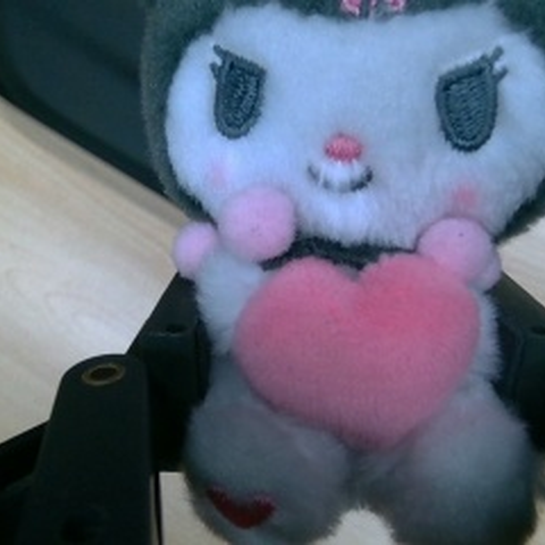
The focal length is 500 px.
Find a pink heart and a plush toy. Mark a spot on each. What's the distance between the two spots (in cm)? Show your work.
Pink heart: at (357, 346), depth: about 7.0 cm
Plush toy: at (373, 128), depth: about 7.2 cm
Difference in the image plane: about 3.2 cm
Depth difference = 7.2 - 7.0 = 0.2 cm
Total distance = sqrt(difference in the image plane^2 + depth difference^2) = sqrt(3.2^2 + 0.2^2) = 3.2 cm
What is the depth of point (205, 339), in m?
0.081
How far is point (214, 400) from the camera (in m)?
0.078
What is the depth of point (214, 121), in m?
0.076
